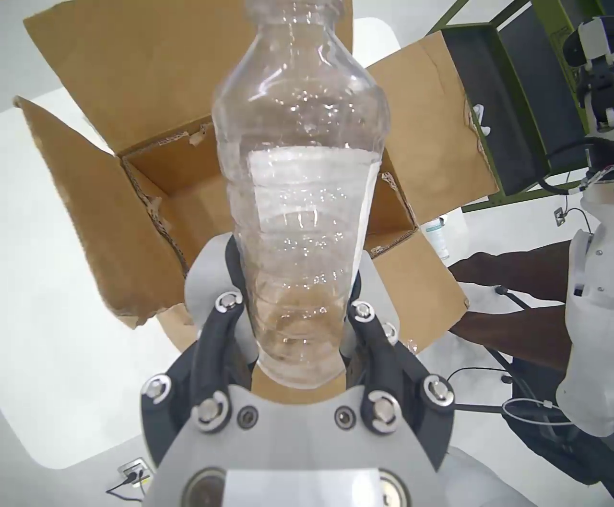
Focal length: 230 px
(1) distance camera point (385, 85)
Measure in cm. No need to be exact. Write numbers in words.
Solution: twenty-nine centimetres
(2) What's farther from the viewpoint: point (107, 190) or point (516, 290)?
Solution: point (516, 290)
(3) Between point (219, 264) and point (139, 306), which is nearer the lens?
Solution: point (219, 264)
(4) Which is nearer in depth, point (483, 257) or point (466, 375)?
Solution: point (483, 257)
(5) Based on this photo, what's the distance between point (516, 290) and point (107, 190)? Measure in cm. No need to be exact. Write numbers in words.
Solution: one hundred fifteen centimetres
